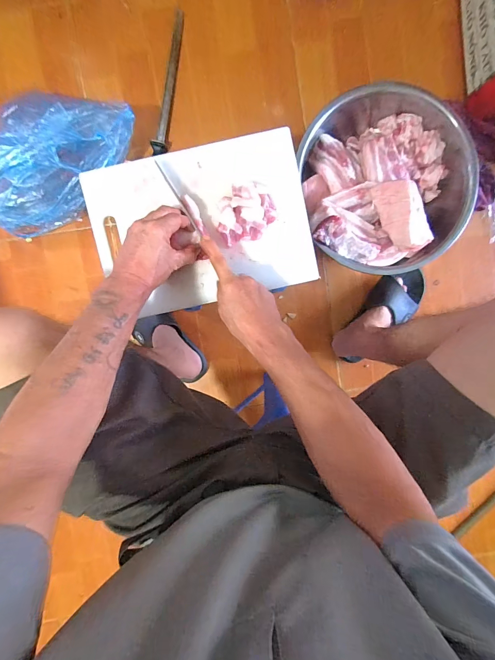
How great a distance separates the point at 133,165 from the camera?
507mm

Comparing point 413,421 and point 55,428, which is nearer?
point 55,428

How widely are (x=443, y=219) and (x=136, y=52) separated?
77.9 centimetres

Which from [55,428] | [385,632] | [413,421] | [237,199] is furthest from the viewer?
[237,199]

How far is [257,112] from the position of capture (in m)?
0.739

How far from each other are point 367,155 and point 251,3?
435 mm

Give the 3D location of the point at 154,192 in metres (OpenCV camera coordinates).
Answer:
(-0.147, -0.219, 0.517)

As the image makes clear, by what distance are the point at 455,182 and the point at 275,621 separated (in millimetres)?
796

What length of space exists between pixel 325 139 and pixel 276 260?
0.333 meters

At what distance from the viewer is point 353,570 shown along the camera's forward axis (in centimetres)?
24.2

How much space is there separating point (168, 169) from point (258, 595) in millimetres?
535

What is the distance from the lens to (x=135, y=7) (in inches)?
28.15

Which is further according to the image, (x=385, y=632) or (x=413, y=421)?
(x=413, y=421)

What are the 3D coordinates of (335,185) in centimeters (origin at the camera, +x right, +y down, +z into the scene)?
(18.4, -30.2, 66.5)

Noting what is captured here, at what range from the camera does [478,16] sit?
634 mm

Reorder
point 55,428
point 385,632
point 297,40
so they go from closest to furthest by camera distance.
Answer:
point 385,632 → point 55,428 → point 297,40

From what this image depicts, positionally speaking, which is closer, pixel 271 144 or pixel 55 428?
pixel 55 428

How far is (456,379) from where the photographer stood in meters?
0.359

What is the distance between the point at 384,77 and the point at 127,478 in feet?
3.114

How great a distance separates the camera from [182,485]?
40.1cm

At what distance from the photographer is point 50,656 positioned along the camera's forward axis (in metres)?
0.189

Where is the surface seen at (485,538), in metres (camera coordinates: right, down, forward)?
(0.626, 0.547, 0.842)

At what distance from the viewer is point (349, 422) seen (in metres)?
0.340
